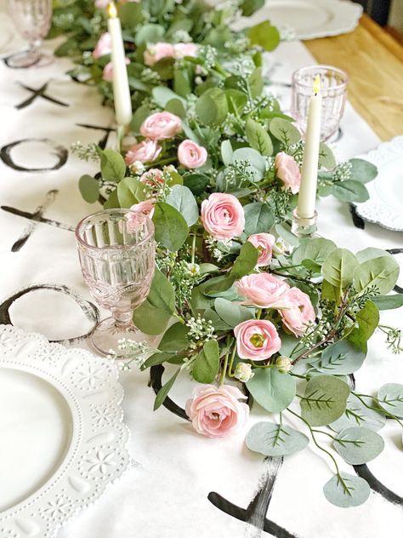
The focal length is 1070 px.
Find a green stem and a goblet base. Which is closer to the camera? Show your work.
Green stem: pixel (316, 442), depth ≈ 109.3 cm
Goblet base: pixel (114, 334), depth ≈ 125.2 cm
Compare the depths: 109.3 < 125.2
Closer to the camera: green stem
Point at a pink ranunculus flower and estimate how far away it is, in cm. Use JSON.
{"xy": [217, 410], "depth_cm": 108.7}
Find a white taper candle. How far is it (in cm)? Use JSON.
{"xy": [311, 155], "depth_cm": 122.5}
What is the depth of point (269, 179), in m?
1.341
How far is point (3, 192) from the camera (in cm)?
157.2
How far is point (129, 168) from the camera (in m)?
1.425
